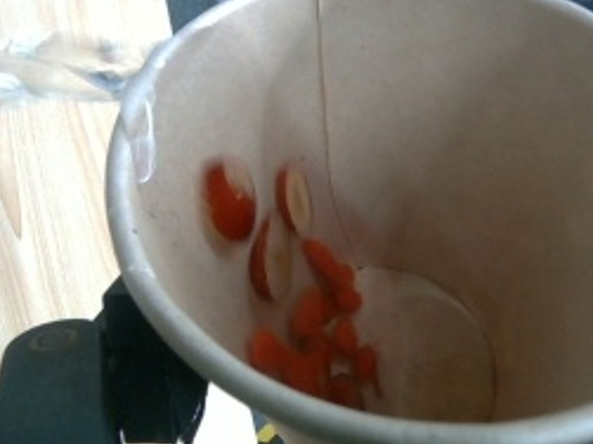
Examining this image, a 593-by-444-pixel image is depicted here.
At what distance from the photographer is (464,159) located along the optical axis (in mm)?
120

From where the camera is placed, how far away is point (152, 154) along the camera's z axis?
7.9 centimetres

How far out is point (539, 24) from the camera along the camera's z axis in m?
0.09

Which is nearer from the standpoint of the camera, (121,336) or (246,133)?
(121,336)

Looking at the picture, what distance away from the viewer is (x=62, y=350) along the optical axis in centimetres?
6.9

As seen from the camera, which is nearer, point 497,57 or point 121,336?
point 121,336

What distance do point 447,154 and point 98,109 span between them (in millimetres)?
350

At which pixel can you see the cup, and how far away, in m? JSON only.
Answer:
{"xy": [549, 121], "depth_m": 0.094}

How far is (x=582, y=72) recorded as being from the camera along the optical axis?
8.6cm

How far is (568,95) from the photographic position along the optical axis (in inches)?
3.51

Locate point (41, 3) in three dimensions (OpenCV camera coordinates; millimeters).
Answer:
(-182, -157, 376)

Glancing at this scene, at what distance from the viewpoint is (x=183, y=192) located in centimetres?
8.8

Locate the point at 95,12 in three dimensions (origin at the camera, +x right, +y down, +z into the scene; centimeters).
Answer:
(-15.9, -16.7, 41.6)

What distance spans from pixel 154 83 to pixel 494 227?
0.09 m

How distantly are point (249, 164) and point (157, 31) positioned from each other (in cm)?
41.9

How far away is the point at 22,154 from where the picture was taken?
0.35 m

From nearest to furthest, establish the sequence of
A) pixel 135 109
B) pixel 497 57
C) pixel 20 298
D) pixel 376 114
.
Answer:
pixel 135 109
pixel 497 57
pixel 376 114
pixel 20 298

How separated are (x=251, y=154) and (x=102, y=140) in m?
0.34
